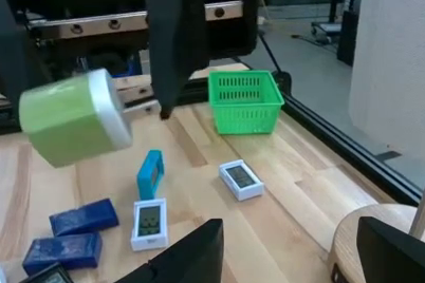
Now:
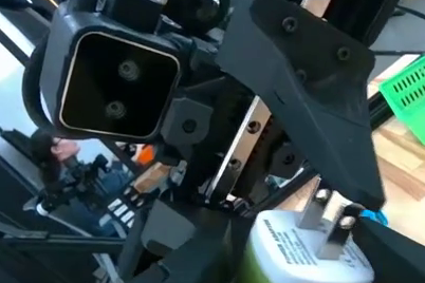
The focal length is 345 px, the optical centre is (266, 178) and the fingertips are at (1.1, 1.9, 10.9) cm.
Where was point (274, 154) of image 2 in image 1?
[105, 52]
